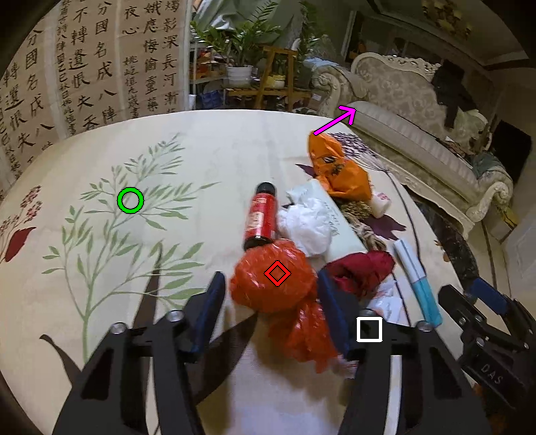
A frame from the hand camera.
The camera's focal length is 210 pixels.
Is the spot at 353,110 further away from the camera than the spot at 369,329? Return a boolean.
True
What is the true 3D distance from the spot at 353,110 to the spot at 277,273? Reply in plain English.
Measured in 3D, the distance from the spot at 353,110 to the spot at 277,273 is 1562 millimetres.
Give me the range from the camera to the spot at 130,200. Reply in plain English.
Seen from the camera, the spot at 130,200 lies at a depth of 173 millimetres.
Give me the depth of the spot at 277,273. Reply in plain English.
Seen from the camera, the spot at 277,273 lies at a depth of 99 millimetres.
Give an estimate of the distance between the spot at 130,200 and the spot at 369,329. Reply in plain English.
The 3D distance between the spot at 130,200 and the spot at 369,329 comes to 219 millimetres.
